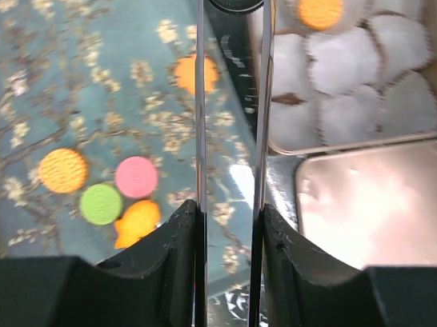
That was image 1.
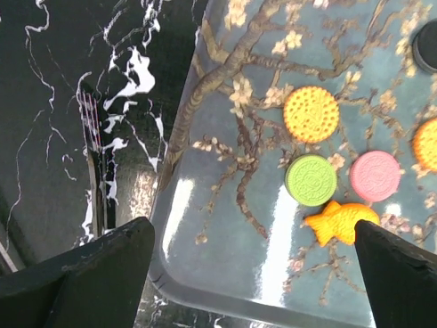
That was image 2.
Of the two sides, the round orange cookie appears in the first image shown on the left.
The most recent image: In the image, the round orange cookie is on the right.
